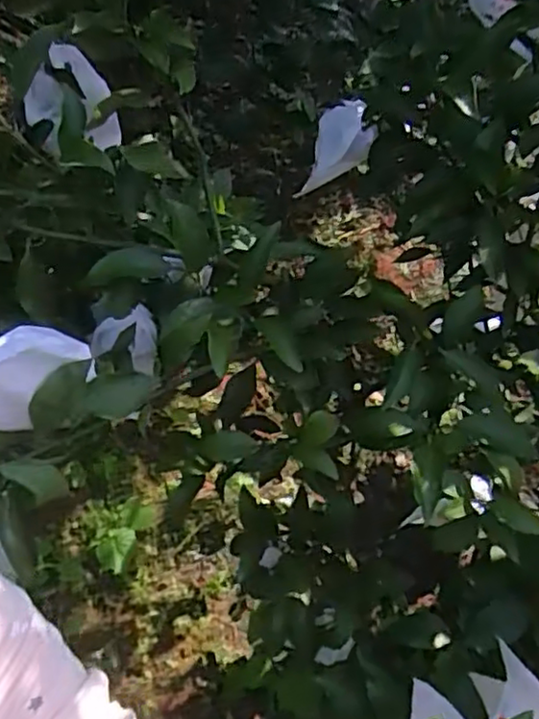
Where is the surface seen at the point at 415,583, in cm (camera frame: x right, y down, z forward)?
(18.7, 28.6, 86.3)

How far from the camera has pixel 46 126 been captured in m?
0.694

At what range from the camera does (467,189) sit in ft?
2.309

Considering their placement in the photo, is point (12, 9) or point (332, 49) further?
point (332, 49)

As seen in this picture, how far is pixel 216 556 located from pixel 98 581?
0.209 m

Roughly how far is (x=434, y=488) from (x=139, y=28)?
1.686ft

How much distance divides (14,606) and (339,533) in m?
0.570

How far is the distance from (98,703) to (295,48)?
2.598 feet

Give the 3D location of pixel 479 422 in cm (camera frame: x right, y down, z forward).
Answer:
(21.4, 6.3, 67.7)

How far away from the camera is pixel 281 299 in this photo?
66.6cm

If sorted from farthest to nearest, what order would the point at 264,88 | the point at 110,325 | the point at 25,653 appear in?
the point at 264,88, the point at 110,325, the point at 25,653

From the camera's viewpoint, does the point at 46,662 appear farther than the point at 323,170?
No

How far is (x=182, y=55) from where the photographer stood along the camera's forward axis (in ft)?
1.876

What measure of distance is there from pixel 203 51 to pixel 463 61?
1.321 feet

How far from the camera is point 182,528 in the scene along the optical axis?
4.005ft

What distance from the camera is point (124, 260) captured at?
59.5cm

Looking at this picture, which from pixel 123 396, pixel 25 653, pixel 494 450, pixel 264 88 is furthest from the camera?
pixel 264 88

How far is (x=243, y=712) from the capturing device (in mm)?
1107

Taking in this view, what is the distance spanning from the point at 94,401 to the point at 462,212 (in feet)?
1.438

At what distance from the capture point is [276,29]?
2.809ft

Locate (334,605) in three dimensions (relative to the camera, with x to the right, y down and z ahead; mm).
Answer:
(86, 321, 886)

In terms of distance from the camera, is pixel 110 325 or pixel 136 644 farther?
pixel 136 644

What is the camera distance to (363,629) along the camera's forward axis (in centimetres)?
87.7
